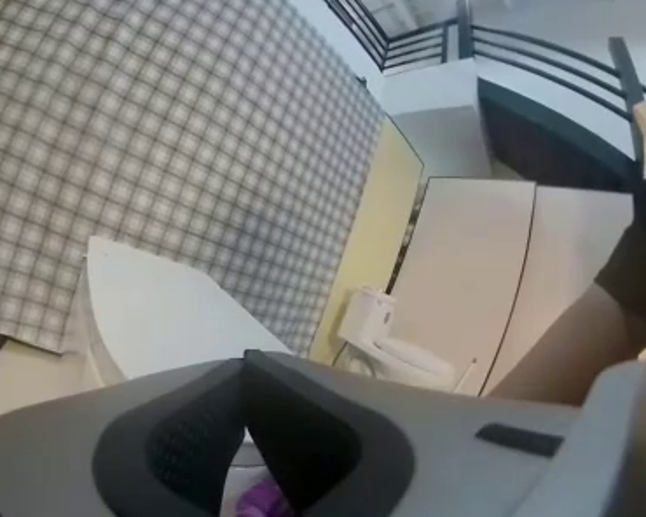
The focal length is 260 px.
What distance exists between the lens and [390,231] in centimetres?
203.0

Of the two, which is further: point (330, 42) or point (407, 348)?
point (407, 348)

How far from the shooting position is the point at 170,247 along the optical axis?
814mm

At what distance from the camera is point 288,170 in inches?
45.73

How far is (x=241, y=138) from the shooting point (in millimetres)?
935

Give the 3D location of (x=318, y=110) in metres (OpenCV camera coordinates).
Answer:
(0.010, -0.733, 1.228)

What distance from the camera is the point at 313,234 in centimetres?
138.8

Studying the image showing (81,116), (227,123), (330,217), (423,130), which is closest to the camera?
(81,116)

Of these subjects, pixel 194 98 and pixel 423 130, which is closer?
pixel 194 98

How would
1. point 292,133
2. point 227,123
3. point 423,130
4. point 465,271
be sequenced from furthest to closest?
point 423,130 → point 465,271 → point 292,133 → point 227,123

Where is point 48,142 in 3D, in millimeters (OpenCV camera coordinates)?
(-788, -341, 456)

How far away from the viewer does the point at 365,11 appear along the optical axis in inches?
105.59

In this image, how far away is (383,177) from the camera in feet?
5.946

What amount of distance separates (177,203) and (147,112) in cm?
33.3

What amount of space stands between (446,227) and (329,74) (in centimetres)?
152.0

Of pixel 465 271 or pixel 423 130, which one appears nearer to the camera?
pixel 465 271

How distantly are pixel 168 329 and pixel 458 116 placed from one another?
297.5cm

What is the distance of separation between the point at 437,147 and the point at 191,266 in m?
2.951

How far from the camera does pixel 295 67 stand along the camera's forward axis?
106.0 cm

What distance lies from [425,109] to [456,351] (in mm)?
2201

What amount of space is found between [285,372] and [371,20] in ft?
13.679

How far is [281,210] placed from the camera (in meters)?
1.183

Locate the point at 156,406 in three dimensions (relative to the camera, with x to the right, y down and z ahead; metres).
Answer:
(-0.046, 0.046, 0.064)
